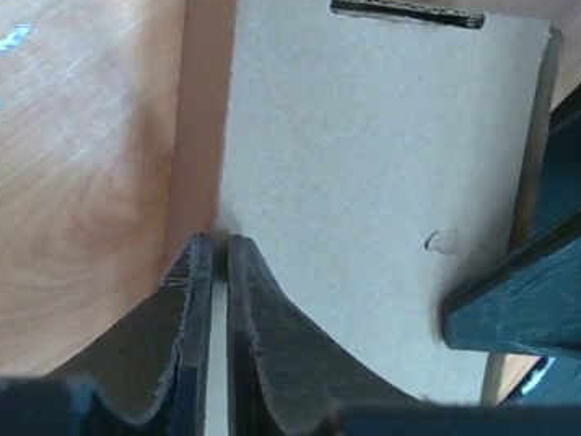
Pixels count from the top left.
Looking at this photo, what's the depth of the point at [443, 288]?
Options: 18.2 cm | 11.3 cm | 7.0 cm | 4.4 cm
18.2 cm
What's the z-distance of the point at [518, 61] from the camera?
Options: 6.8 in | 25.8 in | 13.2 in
6.8 in
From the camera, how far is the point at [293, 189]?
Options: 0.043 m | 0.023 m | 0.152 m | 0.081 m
0.152 m
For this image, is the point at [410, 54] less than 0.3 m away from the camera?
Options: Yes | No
Yes
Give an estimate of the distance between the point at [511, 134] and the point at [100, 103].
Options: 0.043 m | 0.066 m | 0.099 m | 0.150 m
0.099 m
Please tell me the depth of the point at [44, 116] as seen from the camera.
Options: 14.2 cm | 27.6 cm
14.2 cm
